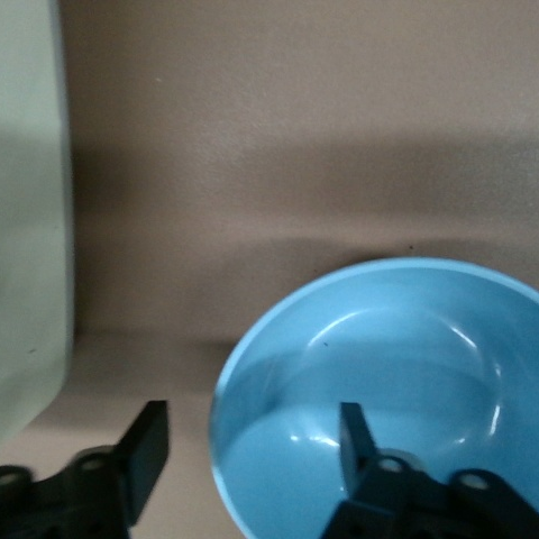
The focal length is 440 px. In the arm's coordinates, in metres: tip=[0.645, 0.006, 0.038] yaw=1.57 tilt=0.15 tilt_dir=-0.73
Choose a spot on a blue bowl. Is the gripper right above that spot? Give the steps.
Blue bowl: pixel (410, 393)
Going straight down, the gripper lands at: (256, 422)
Offset right in the image: about 0.064 m
Offset up in the image: about 0.004 m
Image right, in the arm's axes = (cos(yaw), sin(yaw)) = (cos(1.57), sin(1.57)) = (0.001, 1.000)
Image up, in the arm's axes = (-sin(yaw), cos(yaw)) = (-1.000, 0.001)
Move = offset right * image right + offset up * image up = 0.064 * (0.001, 1.000) + 0.004 * (-1.000, 0.001) = (-0.004, 0.064) m
Target = tip + move = (0.645, 0.006) + (-0.004, 0.064) = (0.641, 0.070) m
Distance to move = sqrt((-0.004)^2 + 0.064^2) = 0.064 m
Lined up (within 0.02 m)? 0.064 >= 0.02, so no
